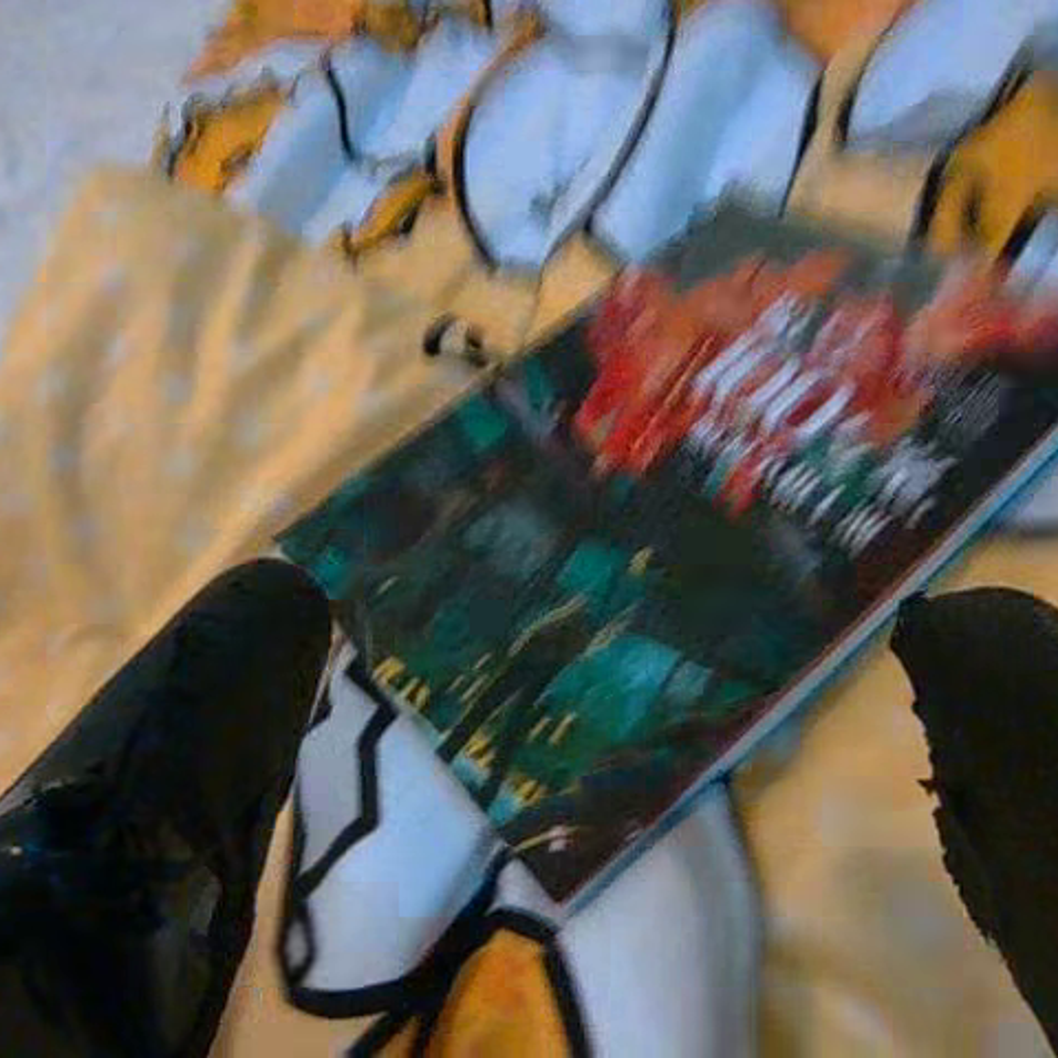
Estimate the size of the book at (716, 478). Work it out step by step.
Physical span ≈ 18.6 cm
Endpoints: (421, 725), (970, 267)
Span in pixels = √((970 - 421)² + (725 - 267)²) = 715 px
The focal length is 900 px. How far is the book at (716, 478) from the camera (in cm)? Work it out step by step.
Depth = focal length · physical span / span in pixels = 900 · 18.6 / 715 = 23.4 cm
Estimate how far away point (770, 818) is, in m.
0.19
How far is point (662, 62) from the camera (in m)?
0.35
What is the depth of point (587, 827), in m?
0.19
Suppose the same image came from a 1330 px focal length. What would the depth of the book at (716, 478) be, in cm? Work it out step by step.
Depth = focal length · physical span / span in pixels = 1330 · 18.6 / 715 = 34.6 cm
